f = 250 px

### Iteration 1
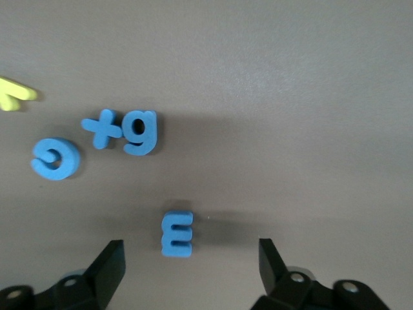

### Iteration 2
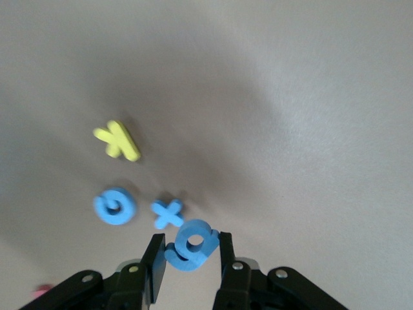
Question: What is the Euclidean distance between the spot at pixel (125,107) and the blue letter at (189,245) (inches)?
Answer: 4.5 in

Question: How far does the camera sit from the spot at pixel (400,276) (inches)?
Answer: 8.1 in

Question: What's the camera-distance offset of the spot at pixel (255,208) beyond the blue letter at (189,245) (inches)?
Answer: 2.0 in

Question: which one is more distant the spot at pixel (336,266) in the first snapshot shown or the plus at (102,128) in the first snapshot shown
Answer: The spot at pixel (336,266) in the first snapshot shown

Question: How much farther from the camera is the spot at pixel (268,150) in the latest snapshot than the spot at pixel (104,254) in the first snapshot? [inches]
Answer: 2.4 in

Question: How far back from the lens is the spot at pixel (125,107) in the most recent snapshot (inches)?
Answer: 7.7 in

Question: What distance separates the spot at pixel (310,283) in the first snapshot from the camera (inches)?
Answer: 4.0 in

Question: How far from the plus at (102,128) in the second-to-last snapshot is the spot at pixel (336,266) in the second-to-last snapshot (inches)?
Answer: 8.6 in

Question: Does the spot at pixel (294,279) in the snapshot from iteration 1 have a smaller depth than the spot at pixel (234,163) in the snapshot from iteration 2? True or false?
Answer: True

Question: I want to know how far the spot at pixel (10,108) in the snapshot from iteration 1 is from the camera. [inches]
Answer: 6.9 in

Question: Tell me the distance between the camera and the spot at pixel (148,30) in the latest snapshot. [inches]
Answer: 7.1 in

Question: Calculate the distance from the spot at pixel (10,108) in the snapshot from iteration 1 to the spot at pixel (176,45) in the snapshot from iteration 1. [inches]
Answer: 5.0 in

